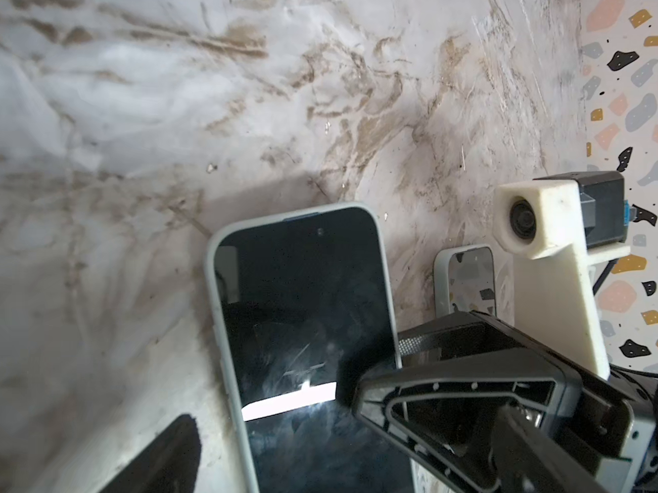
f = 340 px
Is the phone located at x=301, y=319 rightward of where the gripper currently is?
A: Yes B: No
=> B
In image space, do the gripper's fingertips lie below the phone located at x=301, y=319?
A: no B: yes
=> B
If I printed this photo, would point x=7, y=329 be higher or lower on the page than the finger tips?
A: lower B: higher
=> B
